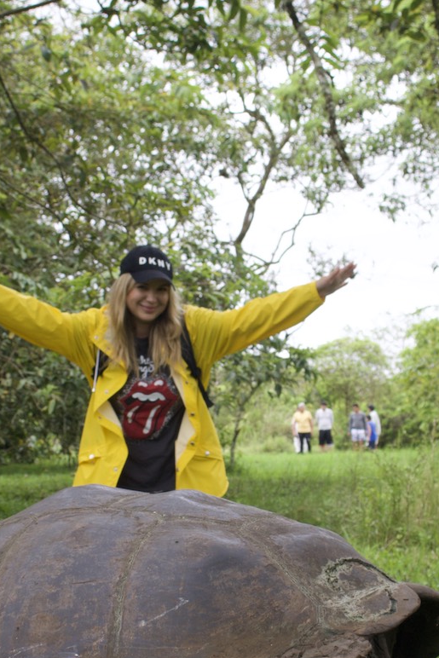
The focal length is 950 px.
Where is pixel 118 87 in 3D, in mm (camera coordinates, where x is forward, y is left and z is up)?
(9967, 1026, 2417)

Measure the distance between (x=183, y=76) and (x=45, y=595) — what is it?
7.60m

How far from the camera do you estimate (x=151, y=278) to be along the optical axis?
140 inches

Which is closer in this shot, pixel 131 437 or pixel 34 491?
pixel 131 437

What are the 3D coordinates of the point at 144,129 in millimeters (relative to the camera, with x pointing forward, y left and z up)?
(8043, 621, 1617)

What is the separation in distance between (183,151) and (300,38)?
9.05 metres

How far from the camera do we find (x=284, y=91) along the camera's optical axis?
15494 millimetres

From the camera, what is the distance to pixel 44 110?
564 centimetres

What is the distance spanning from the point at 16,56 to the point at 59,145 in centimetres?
219

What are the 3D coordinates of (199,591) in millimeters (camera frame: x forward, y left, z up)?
(2186, 48, -618)

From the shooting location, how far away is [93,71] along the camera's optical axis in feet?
30.7

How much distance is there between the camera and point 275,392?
9820mm

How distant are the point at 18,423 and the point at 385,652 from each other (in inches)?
302

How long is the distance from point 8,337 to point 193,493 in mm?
6204

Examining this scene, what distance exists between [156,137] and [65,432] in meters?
4.26

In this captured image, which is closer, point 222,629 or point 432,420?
point 222,629

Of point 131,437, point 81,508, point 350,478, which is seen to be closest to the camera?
point 81,508

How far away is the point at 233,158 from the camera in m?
16.3

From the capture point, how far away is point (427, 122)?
7.49 meters

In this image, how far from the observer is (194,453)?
3.50 meters

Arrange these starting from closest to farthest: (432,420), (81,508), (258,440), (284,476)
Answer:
(81,508), (284,476), (432,420), (258,440)

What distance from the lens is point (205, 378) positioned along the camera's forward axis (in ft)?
12.1
